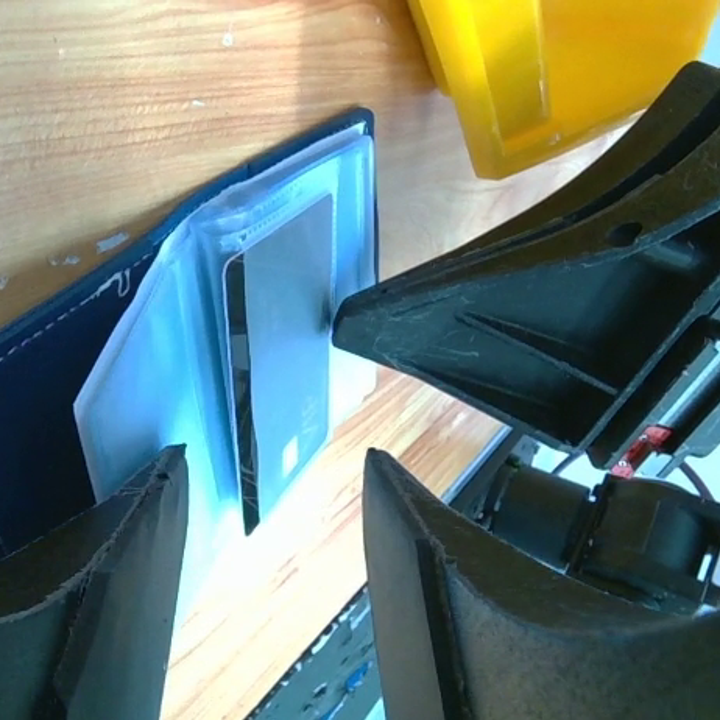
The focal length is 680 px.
Q: From the jaws, how far left or right is the yellow bin at (582,84)?
Options: 4.0 inches left | 4.0 inches right
A: 4.0 inches right
Q: With 0.8 inches more along my pointing direction, would I still be short of the grey credit card at (279,273)?
Options: Yes | No
A: Yes
Q: What's the forward offset of the yellow bin at (582,84) from the fingertips along the tool axis?
Options: 5.4 inches | 8.2 inches | 3.5 inches | 12.5 inches
A: 5.4 inches
